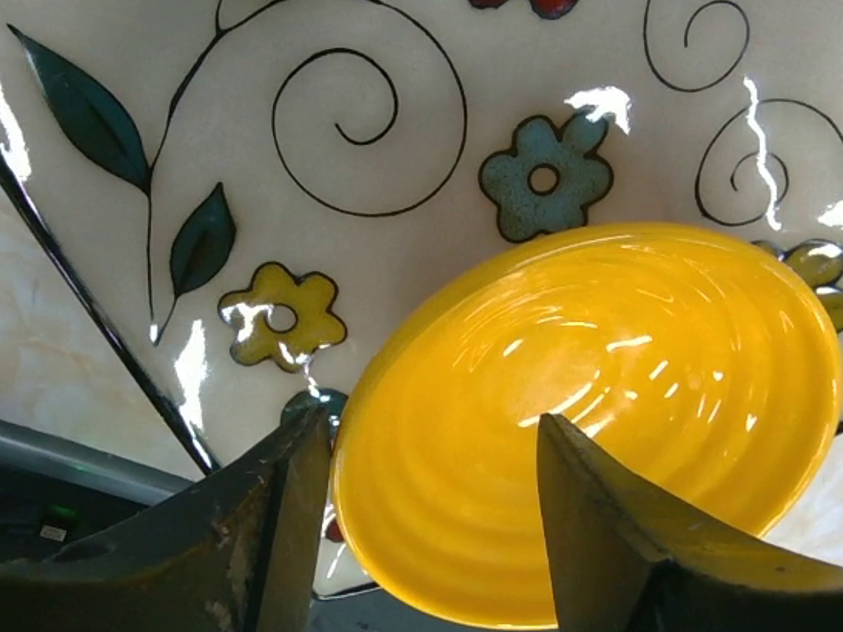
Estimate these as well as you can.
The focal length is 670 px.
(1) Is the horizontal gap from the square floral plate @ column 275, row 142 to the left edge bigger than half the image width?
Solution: no
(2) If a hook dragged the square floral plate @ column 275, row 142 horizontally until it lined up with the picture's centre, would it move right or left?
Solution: right
